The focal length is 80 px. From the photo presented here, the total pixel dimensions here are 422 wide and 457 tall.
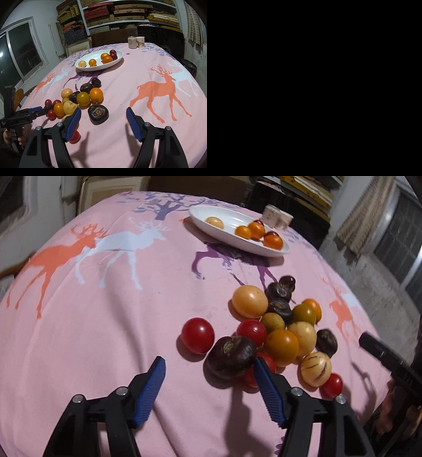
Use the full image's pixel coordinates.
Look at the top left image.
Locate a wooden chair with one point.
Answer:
(19,98)

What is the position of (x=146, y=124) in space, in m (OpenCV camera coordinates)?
(0.045, 0.039, 0.071)

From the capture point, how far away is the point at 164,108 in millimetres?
143

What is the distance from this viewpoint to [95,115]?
0.158 meters

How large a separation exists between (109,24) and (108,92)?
4.879 ft

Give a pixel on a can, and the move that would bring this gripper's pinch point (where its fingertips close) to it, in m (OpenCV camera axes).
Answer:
(132, 42), offset (0.201, -0.365, 0.346)

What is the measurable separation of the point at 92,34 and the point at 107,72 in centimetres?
141.1

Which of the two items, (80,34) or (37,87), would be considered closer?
(37,87)

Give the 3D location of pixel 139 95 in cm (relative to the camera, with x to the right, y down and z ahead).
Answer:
(9.0, 2.0, 18.8)

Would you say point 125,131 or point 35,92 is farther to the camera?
point 35,92

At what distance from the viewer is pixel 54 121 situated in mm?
183

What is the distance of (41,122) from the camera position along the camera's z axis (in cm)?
18.2

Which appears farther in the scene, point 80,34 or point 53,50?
point 80,34

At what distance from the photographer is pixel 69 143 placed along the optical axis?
13.0 centimetres

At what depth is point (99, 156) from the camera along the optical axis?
4.05 inches

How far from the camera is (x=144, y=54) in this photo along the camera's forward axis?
0.385 meters

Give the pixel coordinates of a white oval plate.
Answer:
(116,61)

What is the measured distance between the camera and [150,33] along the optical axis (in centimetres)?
90.3

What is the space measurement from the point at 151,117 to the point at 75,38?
1883mm

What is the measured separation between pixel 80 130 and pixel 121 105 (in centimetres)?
11.3

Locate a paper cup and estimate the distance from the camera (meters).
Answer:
[140, 42], 0.465 meters
